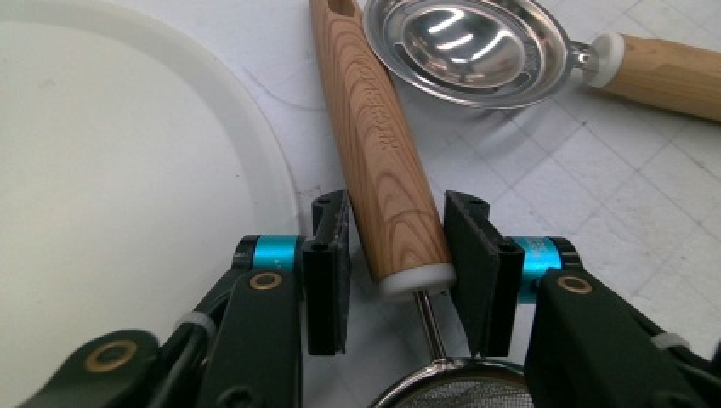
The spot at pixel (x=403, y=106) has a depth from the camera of 131 mm.
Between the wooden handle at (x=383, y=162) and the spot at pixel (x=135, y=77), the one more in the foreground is the wooden handle at (x=383, y=162).
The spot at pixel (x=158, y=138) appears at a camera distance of 110 mm.
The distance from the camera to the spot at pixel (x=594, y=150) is 127 mm.
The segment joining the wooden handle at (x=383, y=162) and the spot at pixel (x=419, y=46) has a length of 52 mm.
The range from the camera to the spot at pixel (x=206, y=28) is 141 mm.
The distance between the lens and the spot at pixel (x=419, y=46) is 124 mm.
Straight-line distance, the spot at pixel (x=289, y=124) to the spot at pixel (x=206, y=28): 56 mm.
